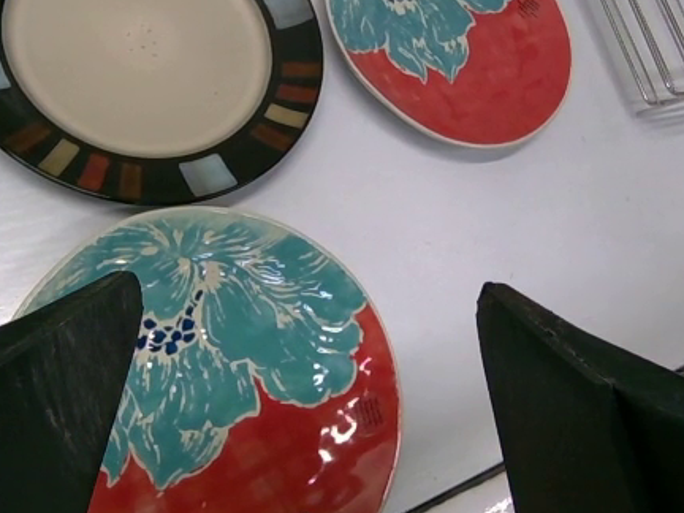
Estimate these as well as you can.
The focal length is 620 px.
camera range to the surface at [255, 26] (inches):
15.8
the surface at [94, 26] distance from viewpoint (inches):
14.2
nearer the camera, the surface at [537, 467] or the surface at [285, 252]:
surface at [537, 467]
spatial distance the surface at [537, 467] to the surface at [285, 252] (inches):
10.5
